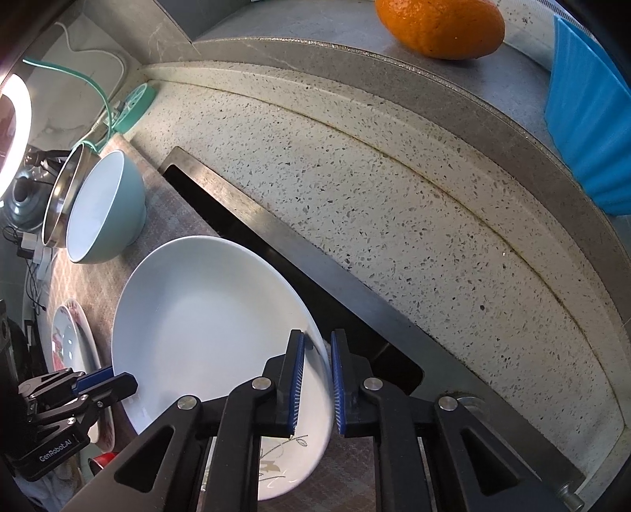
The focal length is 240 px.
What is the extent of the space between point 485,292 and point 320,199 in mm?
144

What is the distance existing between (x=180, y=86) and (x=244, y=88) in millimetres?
207

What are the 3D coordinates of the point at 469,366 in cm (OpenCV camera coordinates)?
(11.0, 6.7, 14.1)

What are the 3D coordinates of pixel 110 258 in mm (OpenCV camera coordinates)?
(-187, -13, 162)

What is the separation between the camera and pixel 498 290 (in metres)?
0.143

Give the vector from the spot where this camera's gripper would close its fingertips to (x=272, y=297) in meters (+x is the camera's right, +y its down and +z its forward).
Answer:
(-0.025, -0.023, 0.002)

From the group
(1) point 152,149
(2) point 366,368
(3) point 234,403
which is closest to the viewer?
(3) point 234,403

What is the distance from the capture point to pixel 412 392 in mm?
146

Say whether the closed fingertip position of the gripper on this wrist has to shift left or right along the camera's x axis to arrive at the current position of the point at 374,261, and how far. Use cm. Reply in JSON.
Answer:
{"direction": "right", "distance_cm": 3.9}

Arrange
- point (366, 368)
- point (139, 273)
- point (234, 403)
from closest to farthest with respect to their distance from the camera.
point (234, 403)
point (366, 368)
point (139, 273)

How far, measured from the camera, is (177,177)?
0.226m

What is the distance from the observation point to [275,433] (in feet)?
0.204

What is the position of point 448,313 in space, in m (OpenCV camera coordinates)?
(0.092, 0.028, 0.151)

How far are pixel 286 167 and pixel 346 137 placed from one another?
0.192 ft

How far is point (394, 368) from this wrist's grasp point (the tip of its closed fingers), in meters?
0.064

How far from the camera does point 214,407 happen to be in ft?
0.220

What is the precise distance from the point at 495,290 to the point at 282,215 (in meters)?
0.175

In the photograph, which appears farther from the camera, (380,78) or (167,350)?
(167,350)

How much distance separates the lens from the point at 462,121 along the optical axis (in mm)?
102

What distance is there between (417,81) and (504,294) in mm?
156

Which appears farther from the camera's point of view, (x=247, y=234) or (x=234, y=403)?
(x=247, y=234)

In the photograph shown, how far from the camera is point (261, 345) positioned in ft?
0.457

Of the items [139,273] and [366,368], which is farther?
[139,273]

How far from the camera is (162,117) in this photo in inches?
10.58

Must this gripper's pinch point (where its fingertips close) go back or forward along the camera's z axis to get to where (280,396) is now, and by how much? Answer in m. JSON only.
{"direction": "back", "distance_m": 0.056}

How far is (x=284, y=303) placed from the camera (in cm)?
12.6

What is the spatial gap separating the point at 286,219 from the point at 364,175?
0.071 m
